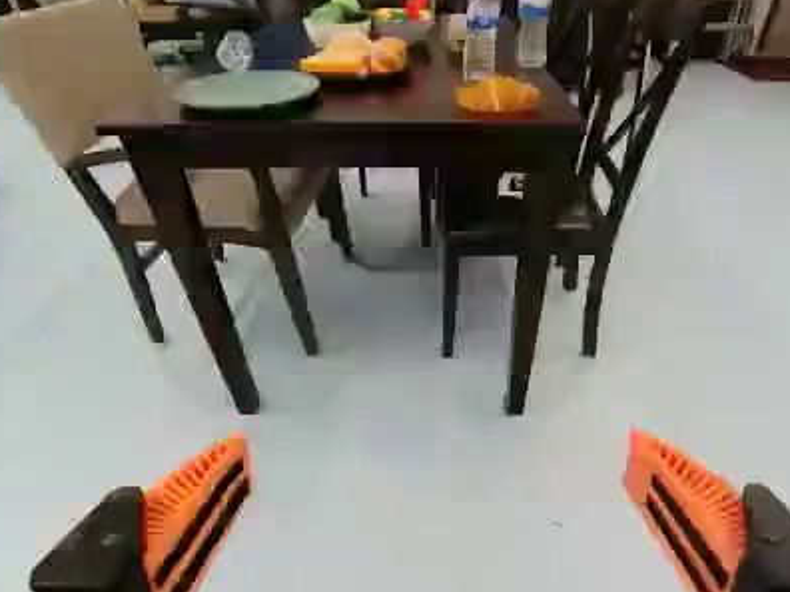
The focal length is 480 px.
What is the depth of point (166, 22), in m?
3.71
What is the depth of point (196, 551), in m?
0.14
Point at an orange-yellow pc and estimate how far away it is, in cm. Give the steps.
Location: (497, 90)
Edges: (455, 94), (539, 94)
Apparent size = 539 - 455 = 84 px
Actual size: about 13.7 cm
Distance from the camera = focal length * actual size / apparent size = 480 * 13.7 / 84 = 78.3 cm
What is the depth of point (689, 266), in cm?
173.5
